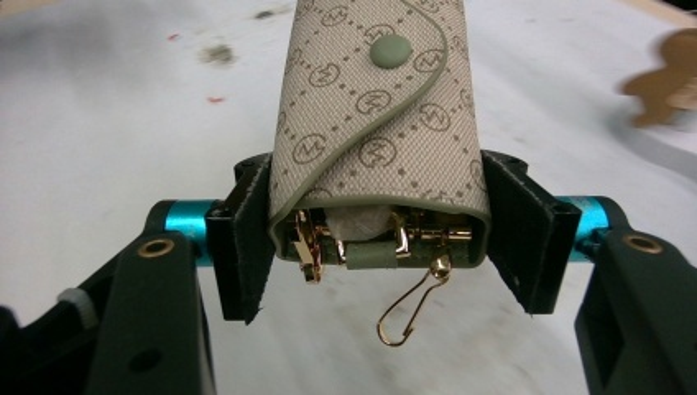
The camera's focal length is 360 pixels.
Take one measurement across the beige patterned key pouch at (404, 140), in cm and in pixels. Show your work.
Physical size ≈ 5.2 cm
Edges: (276, 140), (475, 140)
Size in pixels = 475 − 276 = 199 px
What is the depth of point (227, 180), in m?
0.207
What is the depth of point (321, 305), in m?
0.163
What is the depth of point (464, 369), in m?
0.146
